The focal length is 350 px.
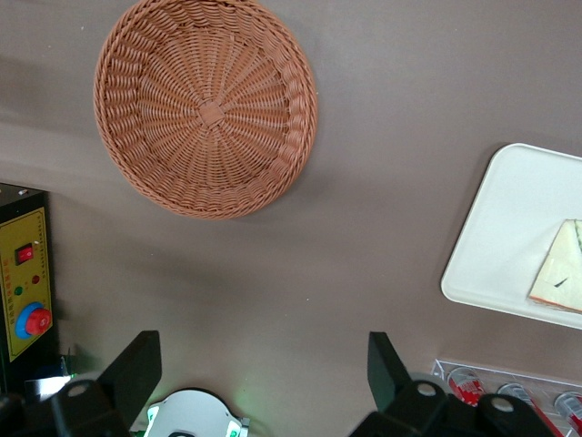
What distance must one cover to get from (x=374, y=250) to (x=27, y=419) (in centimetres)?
51.7

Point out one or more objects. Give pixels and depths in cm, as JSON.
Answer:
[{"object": "black control box", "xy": [25, 274], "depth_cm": 54.1}]

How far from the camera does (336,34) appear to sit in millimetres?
470

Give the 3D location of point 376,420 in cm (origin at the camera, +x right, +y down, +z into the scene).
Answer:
(2.0, 4.8, 8.5)

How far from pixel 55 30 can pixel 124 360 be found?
554mm

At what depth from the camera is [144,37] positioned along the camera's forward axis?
455 mm

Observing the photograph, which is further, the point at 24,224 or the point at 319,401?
the point at 319,401

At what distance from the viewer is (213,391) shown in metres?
0.695

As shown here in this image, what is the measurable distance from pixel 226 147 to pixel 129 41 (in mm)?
180

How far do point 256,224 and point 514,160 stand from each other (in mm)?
397

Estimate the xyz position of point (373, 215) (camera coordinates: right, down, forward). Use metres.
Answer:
(0.125, -0.012, 0.553)

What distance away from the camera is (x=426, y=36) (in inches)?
18.35

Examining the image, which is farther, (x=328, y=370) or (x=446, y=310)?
(x=328, y=370)

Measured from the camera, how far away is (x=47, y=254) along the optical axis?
23.06 inches

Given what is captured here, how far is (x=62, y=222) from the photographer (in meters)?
0.585

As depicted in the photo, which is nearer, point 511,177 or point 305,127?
point 305,127

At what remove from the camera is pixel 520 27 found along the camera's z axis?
45.7 cm

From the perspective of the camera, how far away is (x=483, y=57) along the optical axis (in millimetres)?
471
